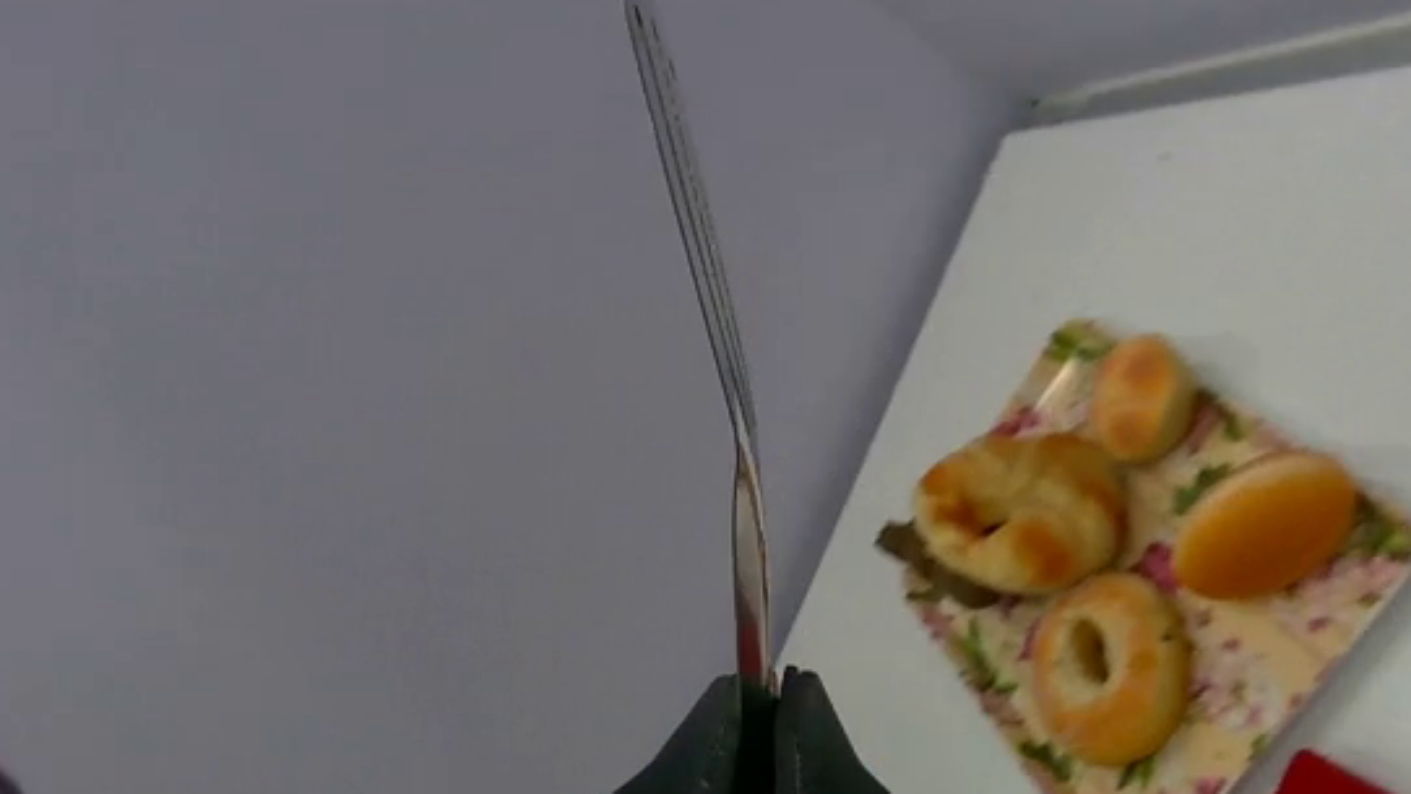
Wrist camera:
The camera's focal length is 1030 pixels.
[request] Imagine someone sliding the plate at 1266,652 over to the bagel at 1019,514. Right or left, in the image?
[reply] Left.
[request] Down or up in the picture: which way must the plate at 1266,652 go to end up at the bagel?
[reply] Up.
[request] Estimate the width of the bagel: is it below 7 centimetres?
[reply] No.
